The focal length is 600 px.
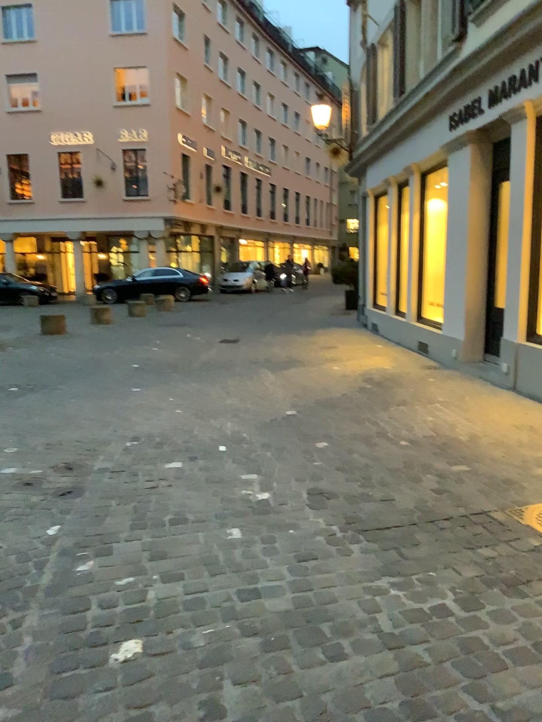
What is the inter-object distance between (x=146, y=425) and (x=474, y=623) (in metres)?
3.31

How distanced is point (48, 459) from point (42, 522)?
3.51 ft

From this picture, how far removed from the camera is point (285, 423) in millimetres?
4926

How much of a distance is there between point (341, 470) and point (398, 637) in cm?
171

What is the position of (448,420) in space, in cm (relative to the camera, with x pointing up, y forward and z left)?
(-53, 475, -142)

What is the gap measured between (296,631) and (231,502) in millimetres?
1256

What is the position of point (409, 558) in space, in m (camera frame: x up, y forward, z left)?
(-0.90, 2.61, -0.61)

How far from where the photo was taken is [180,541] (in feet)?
9.33

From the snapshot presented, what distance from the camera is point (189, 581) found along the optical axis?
2.48 m

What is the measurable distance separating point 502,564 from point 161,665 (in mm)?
1456

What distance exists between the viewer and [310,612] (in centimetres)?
223

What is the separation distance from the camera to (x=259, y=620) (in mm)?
2191

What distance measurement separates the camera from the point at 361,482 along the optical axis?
355 cm

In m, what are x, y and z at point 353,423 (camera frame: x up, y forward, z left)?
(-0.56, 4.81, -0.67)

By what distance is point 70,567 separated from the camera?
104 inches

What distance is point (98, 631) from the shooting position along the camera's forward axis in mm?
2154

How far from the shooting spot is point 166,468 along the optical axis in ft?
12.8
